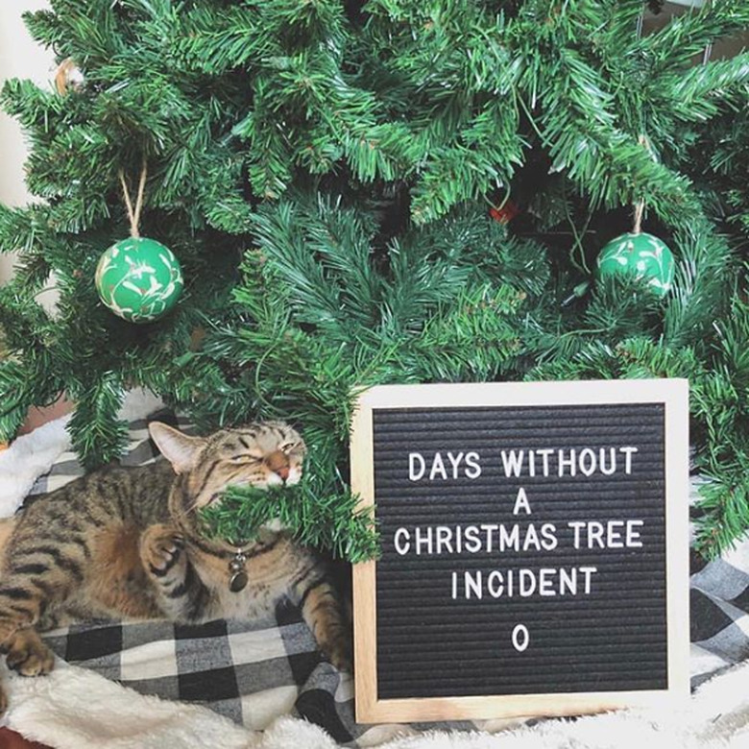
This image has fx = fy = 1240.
Query: The green ornament ball at (138,279) less wide than 40 millimetres? Yes or no?
Result: No.
Query: how far is the letter board at (521,549) from the wooden frame of letter board at (671,541) in real life
In millimetres, please.
Result: Somewhere around 116 millimetres.
